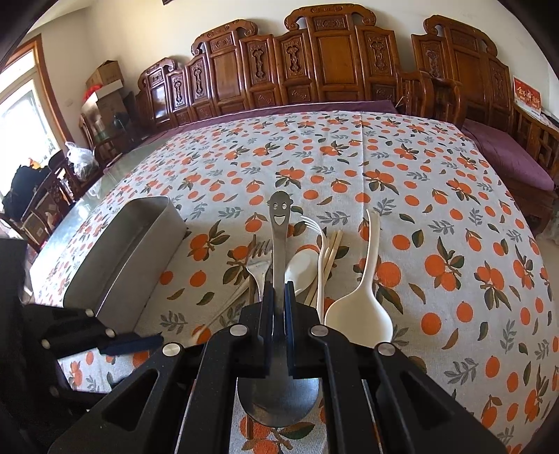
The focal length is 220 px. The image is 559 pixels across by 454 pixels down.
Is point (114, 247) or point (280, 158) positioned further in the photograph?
point (280, 158)

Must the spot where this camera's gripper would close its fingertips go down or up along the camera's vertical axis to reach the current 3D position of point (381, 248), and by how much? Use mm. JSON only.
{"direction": "up", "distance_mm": 23}

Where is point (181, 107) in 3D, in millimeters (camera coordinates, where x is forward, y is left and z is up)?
(1329, 750, 992)

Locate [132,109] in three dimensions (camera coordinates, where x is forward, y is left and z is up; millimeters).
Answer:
(1450, 1401, 1217)

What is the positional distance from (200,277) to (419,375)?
0.221 m

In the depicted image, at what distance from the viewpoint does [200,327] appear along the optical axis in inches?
7.25

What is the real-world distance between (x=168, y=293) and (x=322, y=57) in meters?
1.285

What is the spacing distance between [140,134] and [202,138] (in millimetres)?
1593

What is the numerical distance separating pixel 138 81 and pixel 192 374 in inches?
88.59

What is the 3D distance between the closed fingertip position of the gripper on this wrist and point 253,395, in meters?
0.063

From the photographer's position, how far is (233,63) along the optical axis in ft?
3.371

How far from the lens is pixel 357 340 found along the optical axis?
141 mm

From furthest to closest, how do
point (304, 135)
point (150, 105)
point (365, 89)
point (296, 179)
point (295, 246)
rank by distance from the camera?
point (150, 105), point (365, 89), point (304, 135), point (296, 179), point (295, 246)

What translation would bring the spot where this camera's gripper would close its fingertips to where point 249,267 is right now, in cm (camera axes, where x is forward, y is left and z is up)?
(7.1, 2.9, 0.6)

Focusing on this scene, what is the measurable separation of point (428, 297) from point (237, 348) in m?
0.174

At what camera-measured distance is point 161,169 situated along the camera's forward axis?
0.491 m

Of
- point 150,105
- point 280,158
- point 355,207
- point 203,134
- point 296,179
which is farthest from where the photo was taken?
point 150,105

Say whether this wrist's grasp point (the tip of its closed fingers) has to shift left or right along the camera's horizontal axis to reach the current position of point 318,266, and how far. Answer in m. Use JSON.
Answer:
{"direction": "right", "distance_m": 0.035}

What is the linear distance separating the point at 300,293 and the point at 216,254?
0.117 m

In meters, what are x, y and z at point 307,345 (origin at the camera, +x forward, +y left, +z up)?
(0.074, -0.011, -0.042)

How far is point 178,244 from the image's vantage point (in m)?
0.267

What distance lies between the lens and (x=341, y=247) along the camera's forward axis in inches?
8.48

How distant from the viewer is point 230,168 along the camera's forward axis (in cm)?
38.9

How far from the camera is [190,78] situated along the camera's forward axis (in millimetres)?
1161

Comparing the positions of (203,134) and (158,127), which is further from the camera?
(158,127)

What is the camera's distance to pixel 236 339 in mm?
72

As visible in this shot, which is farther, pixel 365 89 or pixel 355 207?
pixel 365 89
